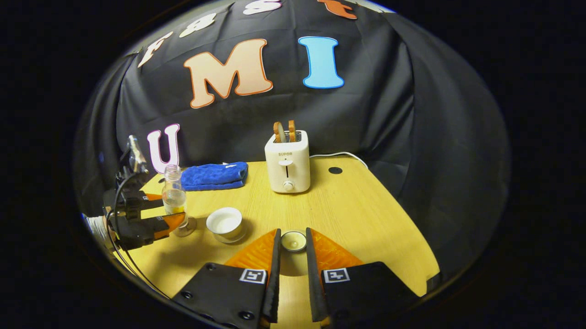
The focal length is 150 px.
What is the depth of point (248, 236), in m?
0.301
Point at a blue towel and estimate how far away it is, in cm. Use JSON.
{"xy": [206, 177], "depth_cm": 52.9}
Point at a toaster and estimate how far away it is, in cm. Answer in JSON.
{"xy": [287, 153], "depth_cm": 38.4}
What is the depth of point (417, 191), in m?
0.522
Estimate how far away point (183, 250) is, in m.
0.234
